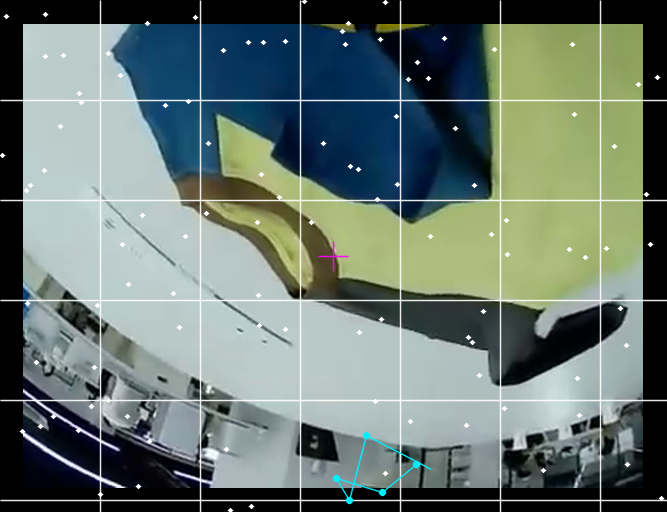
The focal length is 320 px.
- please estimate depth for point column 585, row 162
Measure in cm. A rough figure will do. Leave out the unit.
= 13
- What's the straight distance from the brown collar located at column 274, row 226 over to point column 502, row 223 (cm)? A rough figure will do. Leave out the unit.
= 15
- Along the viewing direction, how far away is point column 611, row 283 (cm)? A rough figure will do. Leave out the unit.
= 22
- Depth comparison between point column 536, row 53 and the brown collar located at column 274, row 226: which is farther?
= brown collar located at column 274, row 226
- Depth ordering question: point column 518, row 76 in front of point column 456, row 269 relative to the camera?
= Yes.
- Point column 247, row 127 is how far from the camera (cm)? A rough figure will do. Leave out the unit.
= 16
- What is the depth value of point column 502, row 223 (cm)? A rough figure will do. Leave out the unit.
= 18
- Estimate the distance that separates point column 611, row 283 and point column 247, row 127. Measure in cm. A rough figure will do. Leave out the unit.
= 33
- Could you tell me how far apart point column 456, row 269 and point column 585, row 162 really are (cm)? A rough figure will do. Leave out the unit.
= 12
